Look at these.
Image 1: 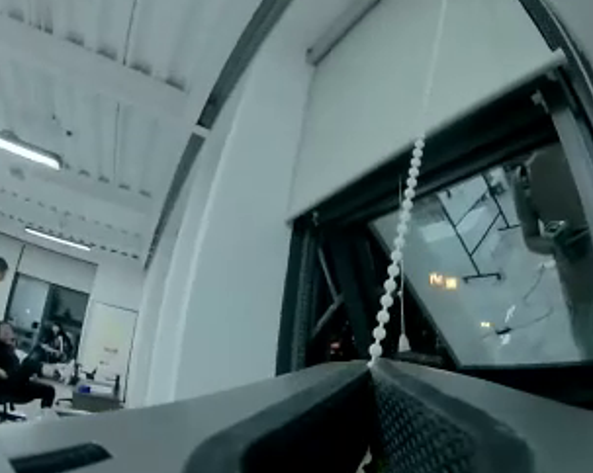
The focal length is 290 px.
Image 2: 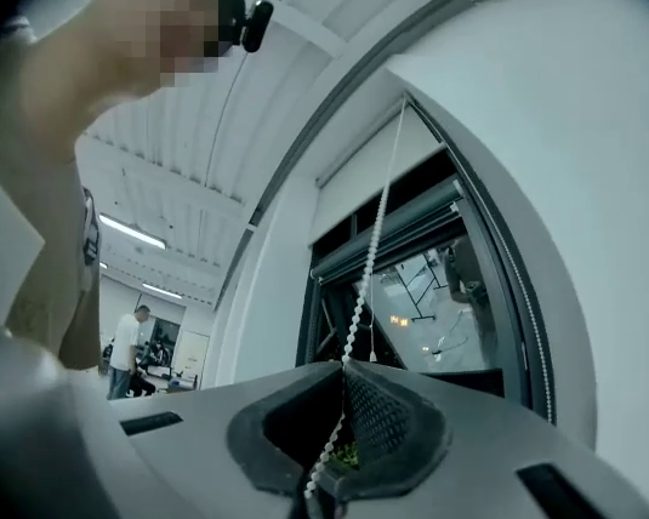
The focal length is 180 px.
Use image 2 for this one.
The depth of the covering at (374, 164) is 0.76 meters.
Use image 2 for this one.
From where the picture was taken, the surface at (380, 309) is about 1.05 meters away.
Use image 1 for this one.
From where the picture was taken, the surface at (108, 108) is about 2.10 meters away.
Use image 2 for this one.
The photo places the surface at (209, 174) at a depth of 1.63 meters.
